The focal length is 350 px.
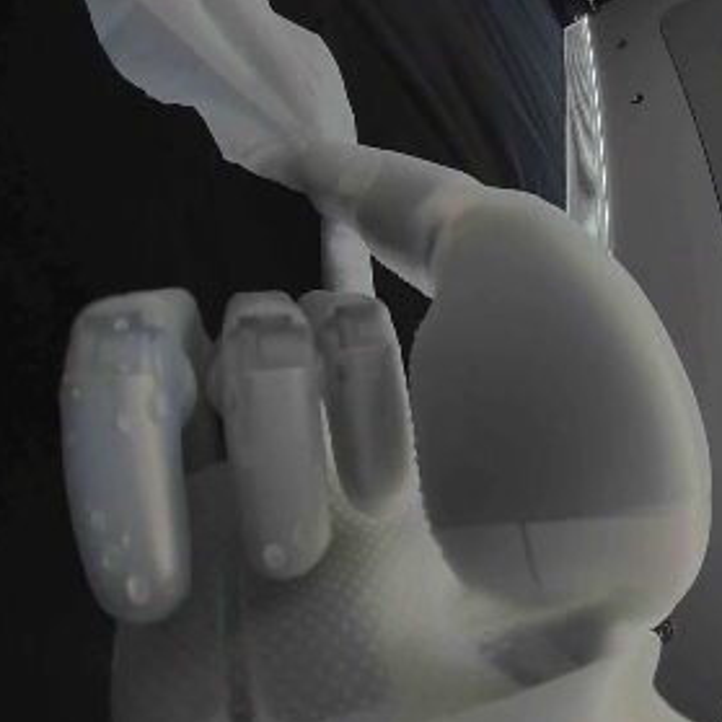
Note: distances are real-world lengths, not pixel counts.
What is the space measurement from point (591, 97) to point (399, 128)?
5.748 ft

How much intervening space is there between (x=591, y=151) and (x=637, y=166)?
327 mm

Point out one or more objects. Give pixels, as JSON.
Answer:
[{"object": "strip", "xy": [190, 27]}]

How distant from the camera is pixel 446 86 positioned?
0.919 m

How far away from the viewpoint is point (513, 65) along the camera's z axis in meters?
1.255

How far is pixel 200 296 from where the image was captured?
487 millimetres

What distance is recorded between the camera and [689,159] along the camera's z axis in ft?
3.325

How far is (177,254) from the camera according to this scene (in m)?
0.461

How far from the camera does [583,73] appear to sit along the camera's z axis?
1.663 meters

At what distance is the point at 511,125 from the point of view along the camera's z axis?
1.194 meters

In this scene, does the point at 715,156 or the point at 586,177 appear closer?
the point at 715,156

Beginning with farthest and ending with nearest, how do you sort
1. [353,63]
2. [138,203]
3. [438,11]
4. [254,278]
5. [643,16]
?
1. [643,16]
2. [438,11]
3. [353,63]
4. [254,278]
5. [138,203]

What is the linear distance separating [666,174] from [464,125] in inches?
43.48

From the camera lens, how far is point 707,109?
3.059 ft

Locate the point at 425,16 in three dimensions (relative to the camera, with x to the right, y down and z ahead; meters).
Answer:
(0.184, -0.862, 0.853)

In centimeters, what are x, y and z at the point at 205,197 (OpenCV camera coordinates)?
(-24.4, -18.7, 48.4)

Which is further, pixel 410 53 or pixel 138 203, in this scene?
pixel 410 53

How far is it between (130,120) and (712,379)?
1662 millimetres
